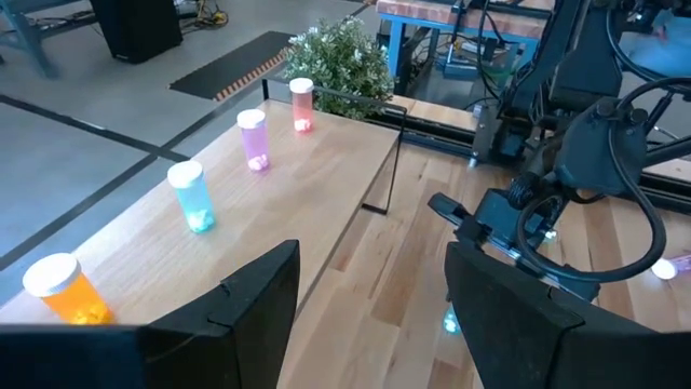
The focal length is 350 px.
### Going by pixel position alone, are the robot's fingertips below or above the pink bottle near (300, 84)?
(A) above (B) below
(B)

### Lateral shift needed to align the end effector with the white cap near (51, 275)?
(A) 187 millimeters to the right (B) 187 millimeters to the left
(B)

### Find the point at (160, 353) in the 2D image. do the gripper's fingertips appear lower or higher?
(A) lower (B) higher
(B)

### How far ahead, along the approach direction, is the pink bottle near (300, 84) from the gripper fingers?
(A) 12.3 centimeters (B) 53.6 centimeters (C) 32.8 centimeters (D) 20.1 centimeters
(C)

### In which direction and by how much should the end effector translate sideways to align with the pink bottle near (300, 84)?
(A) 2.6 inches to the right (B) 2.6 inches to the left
(B)

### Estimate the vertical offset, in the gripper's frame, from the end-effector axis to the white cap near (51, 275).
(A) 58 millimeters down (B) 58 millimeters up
(A)

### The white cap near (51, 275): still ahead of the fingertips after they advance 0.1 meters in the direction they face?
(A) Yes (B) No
(B)

